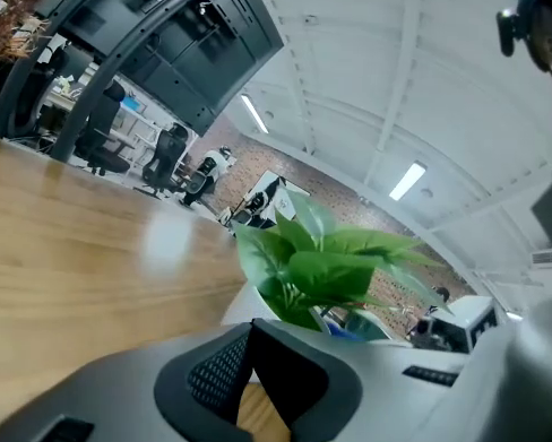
Is the surface at (154, 138) nearer the camera than the surface at (241, 346) is? -> No.
Distance of the surface at (241, 346) relative to the surface at (302, 339)? -> 0.03 metres.
Estimate the distance from the camera to the surface at (221, 132). -> 3.85 metres.
The surface at (119, 113) to the surface at (164, 171), how far? -> 1.54 metres.
Is the surface at (152, 118) farther from the camera than the surface at (164, 171), or is it the other way around? -> The surface at (152, 118).
From the surface at (221, 132), how far is the surface at (154, 138)? -> 1.90 metres.
For the surface at (302, 339) and the surface at (119, 113), whose distance to the camera is larger? -> The surface at (119, 113).
